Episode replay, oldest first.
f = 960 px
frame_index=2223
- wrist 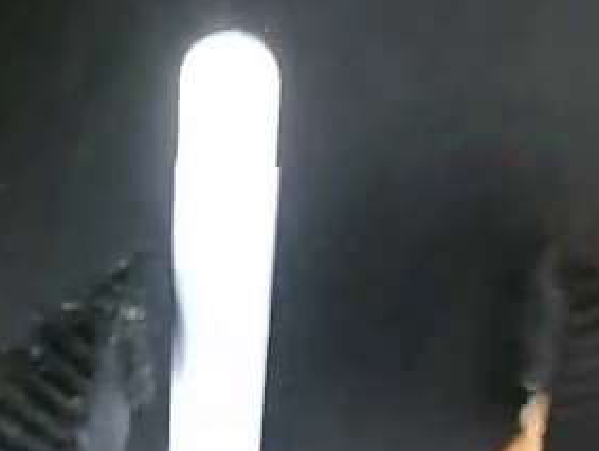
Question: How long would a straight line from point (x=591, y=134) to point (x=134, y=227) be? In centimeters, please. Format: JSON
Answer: {"value_cm": 5.8}

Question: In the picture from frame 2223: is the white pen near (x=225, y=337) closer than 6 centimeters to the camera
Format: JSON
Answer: {"value": false}

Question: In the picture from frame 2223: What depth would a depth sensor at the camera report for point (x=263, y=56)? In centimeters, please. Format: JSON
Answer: {"value_cm": 11.0}

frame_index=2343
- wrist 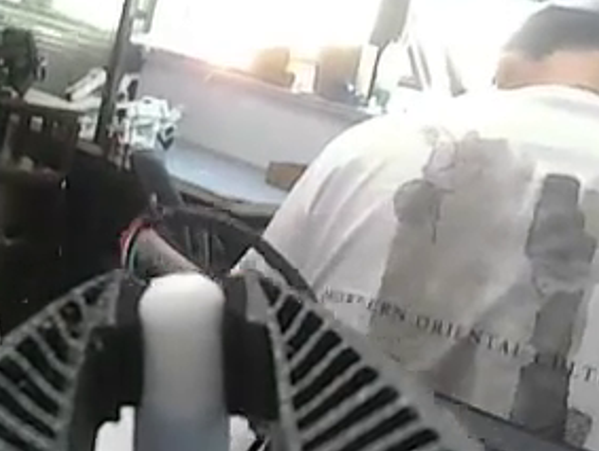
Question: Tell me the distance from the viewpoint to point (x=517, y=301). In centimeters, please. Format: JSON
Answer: {"value_cm": 81.5}

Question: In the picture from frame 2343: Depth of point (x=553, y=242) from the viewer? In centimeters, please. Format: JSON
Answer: {"value_cm": 81.6}

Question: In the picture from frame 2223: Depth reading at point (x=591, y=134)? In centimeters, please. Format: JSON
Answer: {"value_cm": 11.9}

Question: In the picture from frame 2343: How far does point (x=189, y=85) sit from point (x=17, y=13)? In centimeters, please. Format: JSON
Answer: {"value_cm": 56.0}

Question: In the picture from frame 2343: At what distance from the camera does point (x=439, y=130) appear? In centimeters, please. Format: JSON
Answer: {"value_cm": 88.0}

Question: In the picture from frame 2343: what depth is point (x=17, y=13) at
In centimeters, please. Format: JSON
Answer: {"value_cm": 282.4}

